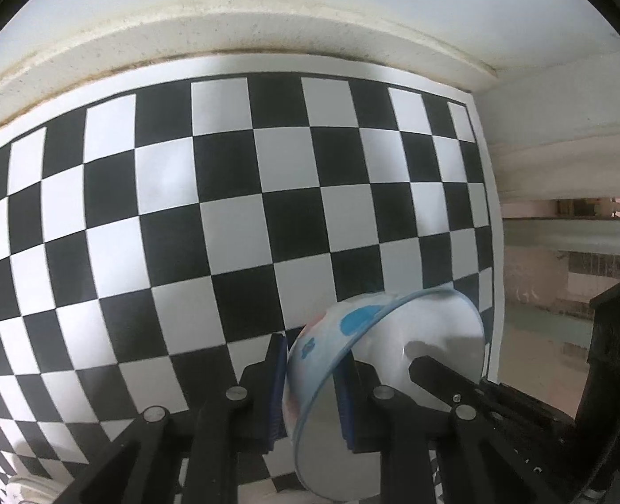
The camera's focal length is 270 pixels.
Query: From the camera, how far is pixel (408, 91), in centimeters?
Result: Approximately 19.5 cm
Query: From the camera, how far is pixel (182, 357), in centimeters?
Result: Approximately 14.5 cm
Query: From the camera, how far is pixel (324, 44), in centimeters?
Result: Approximately 16.4 cm
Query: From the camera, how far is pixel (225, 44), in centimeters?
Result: Approximately 14.1 cm
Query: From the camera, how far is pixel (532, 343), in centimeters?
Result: Approximately 30.7 cm
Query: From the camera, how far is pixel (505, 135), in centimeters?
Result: Approximately 24.4 cm
